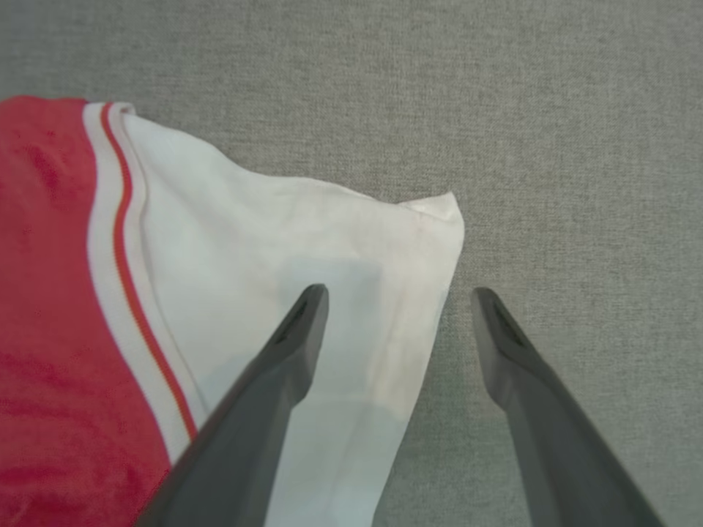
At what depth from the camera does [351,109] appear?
0.134 meters

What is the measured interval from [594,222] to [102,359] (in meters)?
0.187

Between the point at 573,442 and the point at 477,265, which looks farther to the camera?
the point at 477,265

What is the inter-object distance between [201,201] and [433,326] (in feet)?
0.299

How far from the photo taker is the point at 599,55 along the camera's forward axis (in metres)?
0.140

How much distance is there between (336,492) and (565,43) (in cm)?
19.6

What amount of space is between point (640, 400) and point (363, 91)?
16.6 cm

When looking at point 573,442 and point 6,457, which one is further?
point 6,457

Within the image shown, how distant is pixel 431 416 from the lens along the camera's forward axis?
132 mm

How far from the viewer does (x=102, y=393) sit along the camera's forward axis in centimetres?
12.6

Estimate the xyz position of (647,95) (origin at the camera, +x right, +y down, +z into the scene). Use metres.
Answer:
(0.126, -0.072, 0.140)

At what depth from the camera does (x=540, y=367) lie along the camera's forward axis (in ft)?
0.240

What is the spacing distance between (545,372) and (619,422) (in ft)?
0.334

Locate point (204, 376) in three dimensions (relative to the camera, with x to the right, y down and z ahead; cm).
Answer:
(-5.0, 3.9, 12.8)

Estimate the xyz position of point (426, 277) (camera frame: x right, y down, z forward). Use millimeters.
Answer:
(27, 5, 126)

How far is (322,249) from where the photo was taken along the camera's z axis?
0.126 m

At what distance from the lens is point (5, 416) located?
4.90 inches

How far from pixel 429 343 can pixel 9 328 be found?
14.1 centimetres

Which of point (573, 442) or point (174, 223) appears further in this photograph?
point (174, 223)

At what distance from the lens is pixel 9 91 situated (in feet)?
0.427

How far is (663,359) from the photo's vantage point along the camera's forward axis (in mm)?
136
